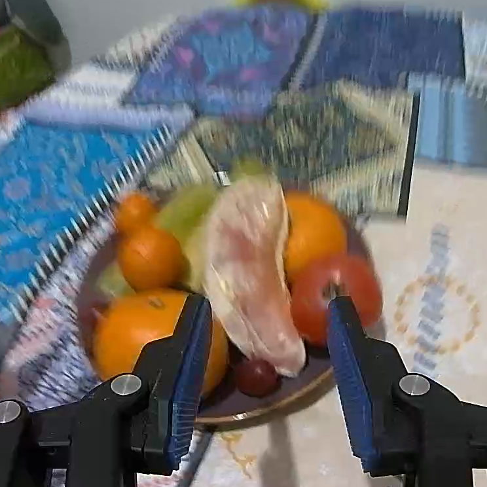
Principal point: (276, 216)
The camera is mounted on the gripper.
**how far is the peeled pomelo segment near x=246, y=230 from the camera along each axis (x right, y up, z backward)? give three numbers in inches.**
(-0.4, -0.4, -8.7)

